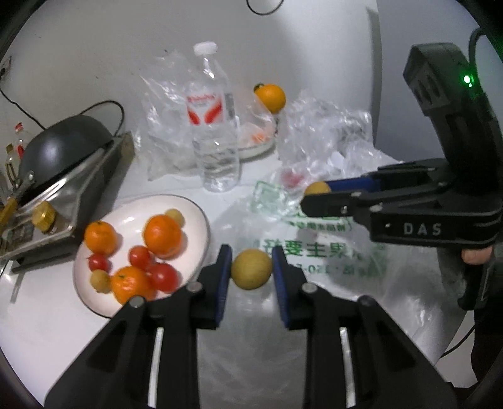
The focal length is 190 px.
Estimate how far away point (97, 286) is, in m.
0.137
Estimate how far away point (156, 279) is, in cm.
14.3
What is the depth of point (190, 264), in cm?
18.1
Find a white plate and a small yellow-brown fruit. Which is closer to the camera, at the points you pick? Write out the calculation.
White plate: pixel (195, 211), depth ≈ 21.8 cm
Small yellow-brown fruit: pixel (251, 268), depth ≈ 10.3 cm
Comparison: 10.3 < 21.8
Closer to the camera: small yellow-brown fruit
